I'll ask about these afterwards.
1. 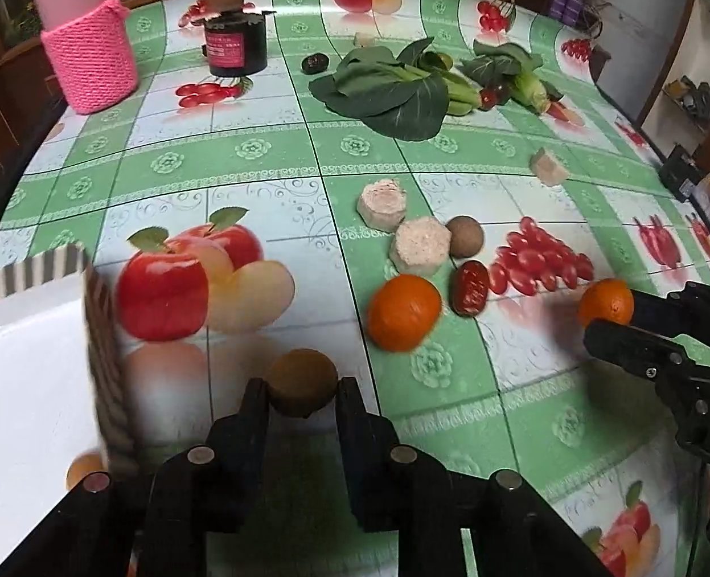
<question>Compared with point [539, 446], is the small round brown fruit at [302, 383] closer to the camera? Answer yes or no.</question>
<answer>Yes</answer>
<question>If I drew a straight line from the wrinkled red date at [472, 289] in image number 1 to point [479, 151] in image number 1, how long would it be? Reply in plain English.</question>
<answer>Estimated: 14.0 centimetres.</answer>
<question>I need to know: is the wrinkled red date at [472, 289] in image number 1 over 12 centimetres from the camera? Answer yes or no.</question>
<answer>Yes</answer>
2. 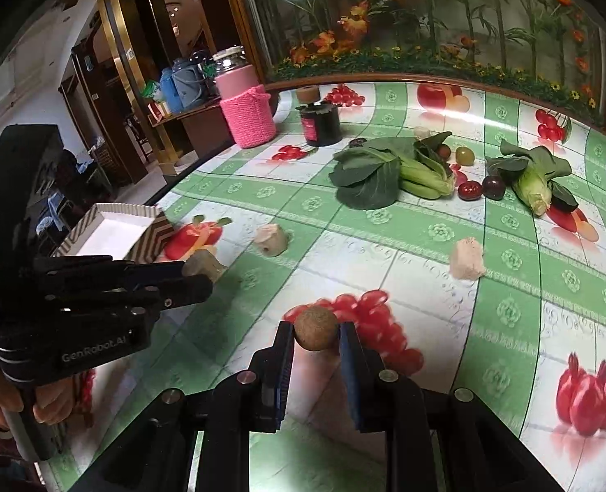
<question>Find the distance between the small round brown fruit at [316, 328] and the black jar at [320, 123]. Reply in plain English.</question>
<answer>~30.5 centimetres</answer>
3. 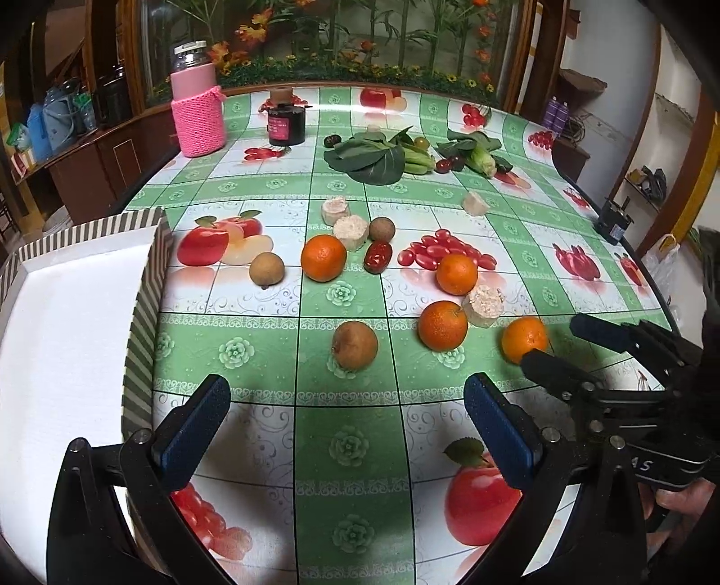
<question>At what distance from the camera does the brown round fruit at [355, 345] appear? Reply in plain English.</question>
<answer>Approximately 14.5 centimetres.</answer>
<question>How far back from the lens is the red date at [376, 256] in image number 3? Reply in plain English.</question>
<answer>Roughly 19.9 centimetres.</answer>
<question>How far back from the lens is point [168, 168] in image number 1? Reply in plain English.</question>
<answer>I'd say 19.4 centimetres.</answer>
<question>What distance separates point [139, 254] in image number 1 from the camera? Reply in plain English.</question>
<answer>It's about 15.9 centimetres away.</answer>
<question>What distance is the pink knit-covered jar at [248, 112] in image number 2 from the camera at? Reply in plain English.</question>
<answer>The pink knit-covered jar at [248, 112] in image number 2 sits about 37.0 centimetres away.</answer>
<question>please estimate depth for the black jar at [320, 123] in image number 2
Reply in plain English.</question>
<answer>That's 32.9 centimetres.</answer>
